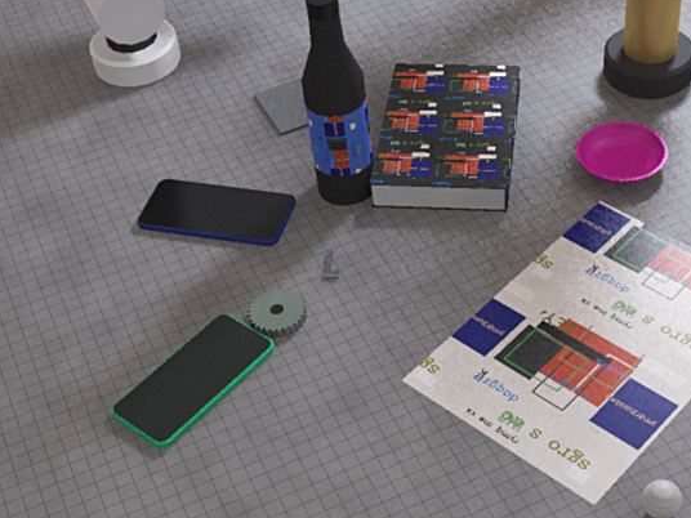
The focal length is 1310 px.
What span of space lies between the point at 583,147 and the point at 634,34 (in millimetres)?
144

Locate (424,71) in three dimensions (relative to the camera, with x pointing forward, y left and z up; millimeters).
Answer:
(1425, -86, 204)

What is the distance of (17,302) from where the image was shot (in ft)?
4.200

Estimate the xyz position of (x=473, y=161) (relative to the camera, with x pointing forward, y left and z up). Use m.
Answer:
(1.312, -0.129, 0.098)

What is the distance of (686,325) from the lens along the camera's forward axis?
1170 mm

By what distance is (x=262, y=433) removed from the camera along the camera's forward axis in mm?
1135

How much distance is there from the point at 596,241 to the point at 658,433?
0.776ft

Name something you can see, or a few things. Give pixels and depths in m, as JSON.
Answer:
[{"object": "bottle", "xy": [335, 106], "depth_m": 1.241}, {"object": "phone", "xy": [192, 380], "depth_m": 1.175}, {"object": "ball", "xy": [661, 499], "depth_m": 1.009}]

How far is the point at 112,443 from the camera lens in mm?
1144

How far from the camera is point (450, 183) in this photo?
1292 mm

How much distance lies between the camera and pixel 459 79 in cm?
141.0

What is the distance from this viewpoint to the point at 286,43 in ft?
5.053

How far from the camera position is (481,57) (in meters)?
1.485

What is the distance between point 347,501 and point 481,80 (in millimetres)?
532

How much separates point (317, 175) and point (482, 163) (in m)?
0.167
